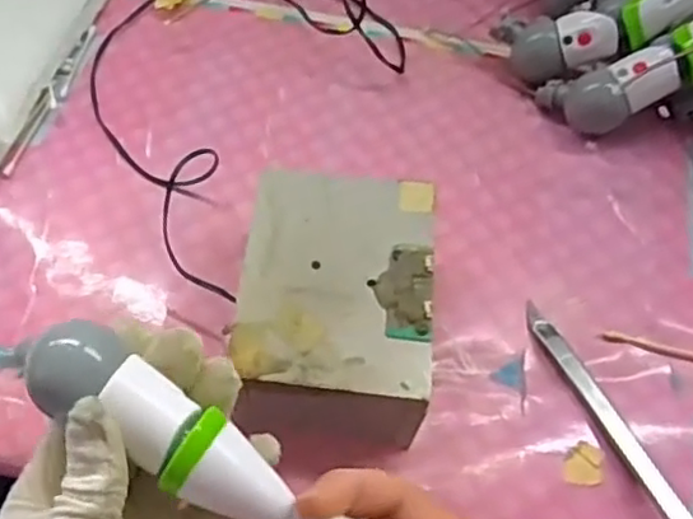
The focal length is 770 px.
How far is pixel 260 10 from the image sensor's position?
0.550 m

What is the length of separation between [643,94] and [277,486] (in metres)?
0.346

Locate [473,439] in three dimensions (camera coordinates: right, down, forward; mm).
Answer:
(59, 90, 390)

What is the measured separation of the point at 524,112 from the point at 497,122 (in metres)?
0.024

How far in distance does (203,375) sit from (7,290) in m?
0.193

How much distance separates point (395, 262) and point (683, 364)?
0.543ft

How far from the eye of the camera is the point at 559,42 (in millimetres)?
508

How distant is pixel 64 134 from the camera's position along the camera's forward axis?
47.3 cm

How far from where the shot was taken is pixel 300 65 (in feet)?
1.712

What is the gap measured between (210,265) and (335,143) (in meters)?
0.116

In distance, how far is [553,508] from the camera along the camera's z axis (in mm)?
378

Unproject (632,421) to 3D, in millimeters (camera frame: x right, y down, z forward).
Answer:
(137, 82, 405)

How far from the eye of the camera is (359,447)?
377mm

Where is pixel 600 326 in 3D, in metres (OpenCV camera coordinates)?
(0.130, 0.037, 0.436)

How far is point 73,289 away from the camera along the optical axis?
411 millimetres

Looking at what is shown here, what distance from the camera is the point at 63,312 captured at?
1.319ft

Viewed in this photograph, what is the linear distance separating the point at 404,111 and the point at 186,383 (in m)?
0.290

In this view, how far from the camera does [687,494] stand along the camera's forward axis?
1.262 feet
